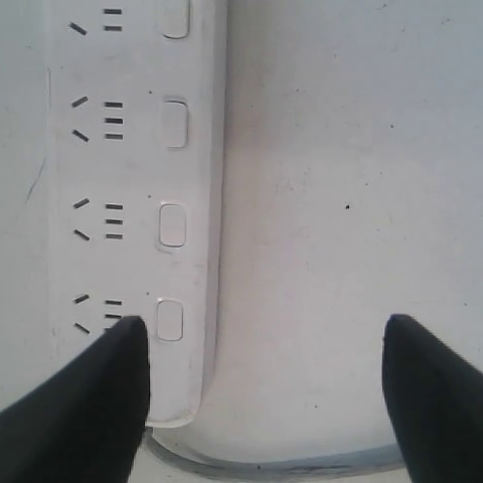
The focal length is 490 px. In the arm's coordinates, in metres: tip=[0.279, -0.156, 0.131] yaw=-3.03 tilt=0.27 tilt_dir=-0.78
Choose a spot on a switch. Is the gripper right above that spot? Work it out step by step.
Switch: at (170, 320)
Where the gripper would land: (303, 251)
Offset right in the picture ~ -0.055 m
Offset up in the picture ~ -0.027 m
Picture right, in the arm's axes = (cos(yaw), sin(yaw)) = (cos(-3.03), sin(-3.03)) = (-0.994, -0.111)
Picture up, in the arm's axes = (-sin(yaw), cos(yaw)) = (0.111, -0.994)
Move = offset right * picture right + offset up * picture up = -0.055 * (-0.994, -0.111) + (-0.027) * (0.111, -0.994) = (0.052, 0.033) m
Goal = tip + move = (0.279, -0.156) + (0.052, 0.033) = (0.331, -0.123) m
Distance to move = sqrt(0.052**2 + 0.033**2) = 0.062 m
Lined up (within 0.02 m)? 0.062 >= 0.02, so no
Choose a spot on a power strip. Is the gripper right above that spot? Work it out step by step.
Power strip: at (139, 152)
Where the gripper would land: (303, 251)
Offset right in the picture ~ -0.068 m
Offset up in the picture ~ 0.047 m
Picture right, in the arm's axes = (cos(yaw), sin(yaw)) = (cos(-3.03), sin(-3.03)) = (-0.994, -0.111)
Picture up, in the arm's axes = (-sin(yaw), cos(yaw)) = (0.111, -0.994)
Move = offset right * picture right + offset up * picture up = -0.068 * (-0.994, -0.111) + 0.047 * (0.111, -0.994) = (0.073, -0.039) m
Goal = tip + move = (0.279, -0.156) + (0.073, -0.039) = (0.352, -0.195) m
Distance to move = sqrt(0.073**2 + (-0.039)**2) = 0.083 m
Lined up (within 0.02 m)? 0.083 >= 0.02, so no
